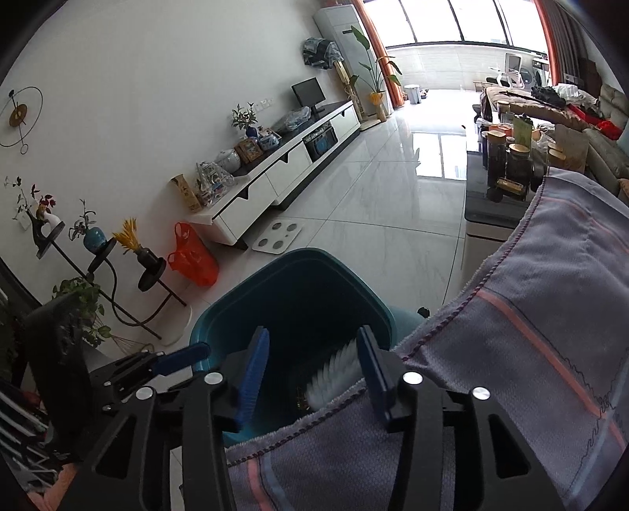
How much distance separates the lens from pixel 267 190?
1.551m

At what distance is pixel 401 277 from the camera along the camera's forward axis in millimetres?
994

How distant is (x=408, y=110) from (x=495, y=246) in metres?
2.878

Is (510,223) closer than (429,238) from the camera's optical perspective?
Yes

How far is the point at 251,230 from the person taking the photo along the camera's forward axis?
169.0cm

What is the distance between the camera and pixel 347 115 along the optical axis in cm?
206.9

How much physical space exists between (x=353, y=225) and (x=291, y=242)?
376mm

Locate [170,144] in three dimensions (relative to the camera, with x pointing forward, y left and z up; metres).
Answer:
(1.220, 0.914, 0.822)

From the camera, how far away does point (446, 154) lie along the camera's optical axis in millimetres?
1524

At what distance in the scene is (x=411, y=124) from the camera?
211.0cm

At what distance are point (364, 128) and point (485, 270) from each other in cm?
271.0

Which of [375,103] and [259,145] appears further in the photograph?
[375,103]

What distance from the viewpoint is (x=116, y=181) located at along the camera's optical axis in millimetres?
1013

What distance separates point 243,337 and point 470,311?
0.286 meters

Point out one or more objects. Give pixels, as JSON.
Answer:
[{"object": "foam sleeve", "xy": [334, 374]}, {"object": "grey-purple striped cloth", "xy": [550, 315]}]

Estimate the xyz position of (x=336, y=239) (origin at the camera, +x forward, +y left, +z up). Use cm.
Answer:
(130.9, -14.1, 17.0)

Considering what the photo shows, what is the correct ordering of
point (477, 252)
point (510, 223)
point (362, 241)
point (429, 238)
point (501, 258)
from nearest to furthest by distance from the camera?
point (501, 258) < point (510, 223) < point (477, 252) < point (429, 238) < point (362, 241)

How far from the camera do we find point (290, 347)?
359 millimetres
